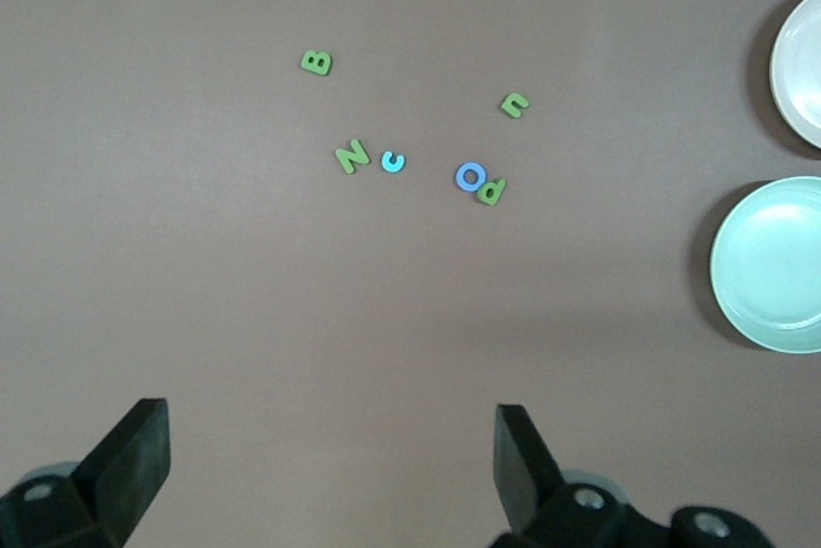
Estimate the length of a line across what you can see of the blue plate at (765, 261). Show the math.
Actual size ≈ 18.0 cm
Edge pixels: (765, 186), (765, 346)
Size in pixels = 346 − 186 = 160 px
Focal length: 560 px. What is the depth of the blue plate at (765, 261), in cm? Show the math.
Depth = focal length × actual size ÷ size in pixels = 560 × 18.0 ÷ 160 = 63.0 cm
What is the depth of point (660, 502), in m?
0.651
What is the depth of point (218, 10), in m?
0.642
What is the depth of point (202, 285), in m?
0.655
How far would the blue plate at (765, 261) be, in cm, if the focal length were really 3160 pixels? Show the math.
Depth = focal length × actual size ÷ size in pixels = 3160 × 18.0 ÷ 160 = 355.5 cm
